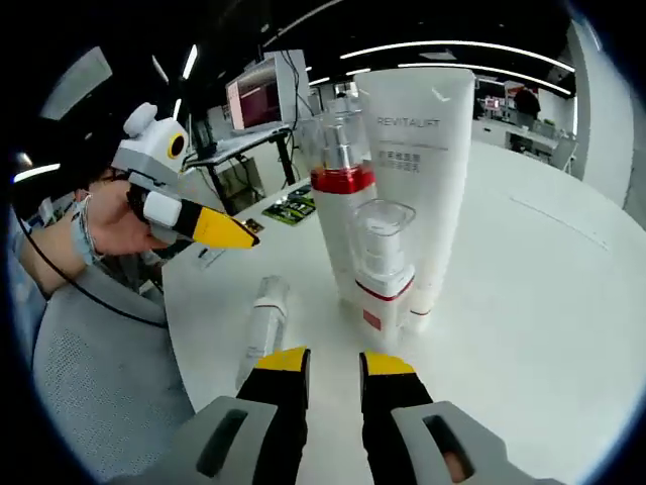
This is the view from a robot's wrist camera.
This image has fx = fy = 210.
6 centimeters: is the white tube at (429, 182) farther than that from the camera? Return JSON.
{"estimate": true}
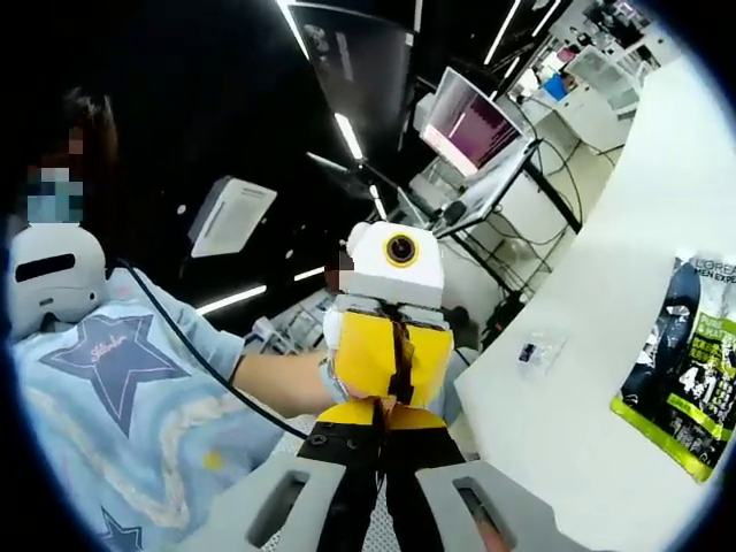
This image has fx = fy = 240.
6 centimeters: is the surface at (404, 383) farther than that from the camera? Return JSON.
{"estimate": true}
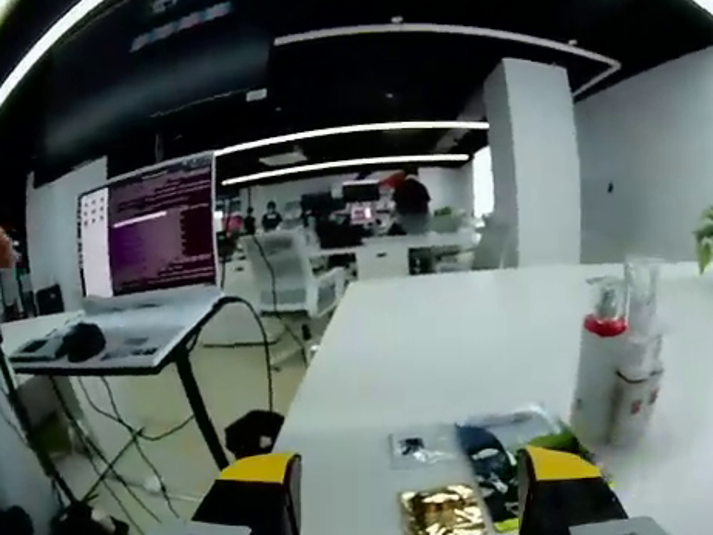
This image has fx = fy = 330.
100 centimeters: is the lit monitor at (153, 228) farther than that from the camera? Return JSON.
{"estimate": false}
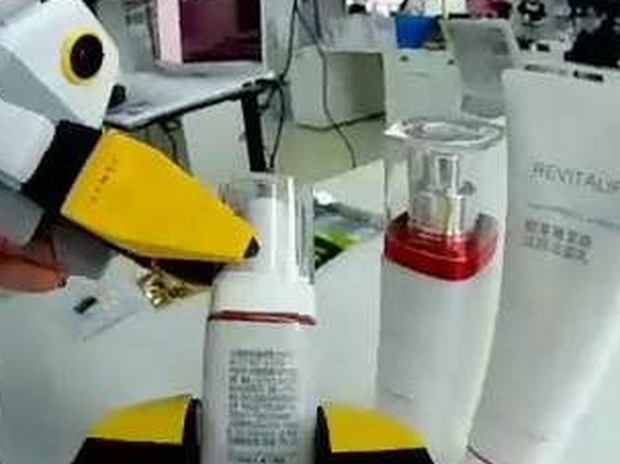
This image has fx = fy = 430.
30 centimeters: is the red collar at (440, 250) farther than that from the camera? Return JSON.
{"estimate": false}
